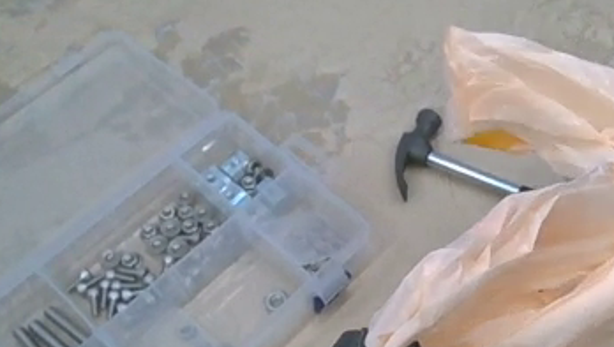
Which is nearer to us in this shot, point (60, 293) or point (429, 50)? Tell me briefly. Looking at point (60, 293) and point (429, 50), what sits nearer the lens is point (60, 293).
Is the distance from the camera to point (182, 344) smaller than the distance from the camera to point (32, 57)? yes
Checking: how far is point (429, 50) from point (32, 57)? Measure in mm. Tell me briefly. Taking depth into account, point (429, 50) and point (32, 57) are 296 mm apart.
Could you estimate how far point (260, 148) is from the camera? Measure in mm. Tell me briefly. From the lens, point (260, 148) is about 528 mm away.
Depth to point (232, 175), please. Measure in mm. Tell me briefly. Relative to the camera, point (232, 175) sits at a depth of 517 mm.
